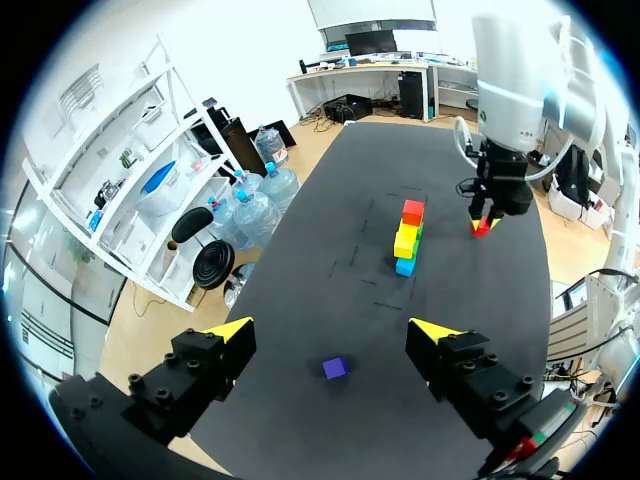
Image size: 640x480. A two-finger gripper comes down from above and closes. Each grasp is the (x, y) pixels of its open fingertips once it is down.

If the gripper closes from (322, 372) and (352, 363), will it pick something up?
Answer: Yes

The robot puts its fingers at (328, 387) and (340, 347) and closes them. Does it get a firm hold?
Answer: Yes

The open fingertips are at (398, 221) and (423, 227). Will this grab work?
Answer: Yes

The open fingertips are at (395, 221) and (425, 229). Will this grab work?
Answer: Yes

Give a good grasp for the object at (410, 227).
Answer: [[391, 220], [428, 233]]

